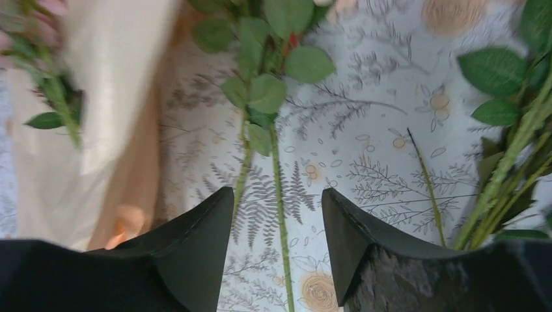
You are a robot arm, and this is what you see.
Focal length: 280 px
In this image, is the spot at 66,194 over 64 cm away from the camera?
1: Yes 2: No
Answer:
2: No
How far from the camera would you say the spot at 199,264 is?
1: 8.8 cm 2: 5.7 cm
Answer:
1: 8.8 cm
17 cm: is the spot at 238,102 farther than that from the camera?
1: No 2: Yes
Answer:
2: Yes
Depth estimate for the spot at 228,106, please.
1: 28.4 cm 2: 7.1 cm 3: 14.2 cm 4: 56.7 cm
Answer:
1: 28.4 cm
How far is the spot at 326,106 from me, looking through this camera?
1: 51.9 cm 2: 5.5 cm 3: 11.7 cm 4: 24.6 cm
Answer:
4: 24.6 cm
